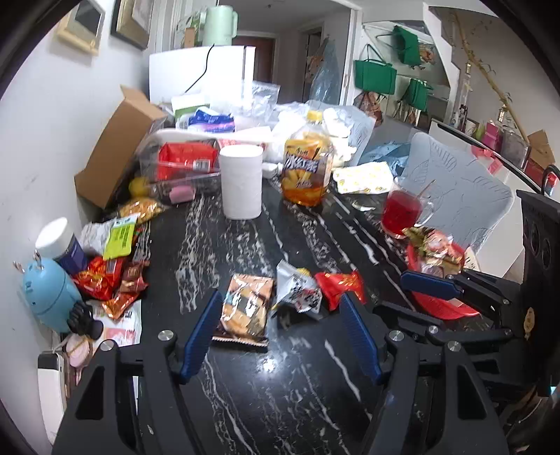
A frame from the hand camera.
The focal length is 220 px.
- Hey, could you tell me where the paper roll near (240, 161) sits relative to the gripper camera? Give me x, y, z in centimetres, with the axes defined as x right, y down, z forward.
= (-6.3, -12.3, 33.3)
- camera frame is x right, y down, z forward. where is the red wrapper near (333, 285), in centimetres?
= (7.0, 6.2, 26.8)
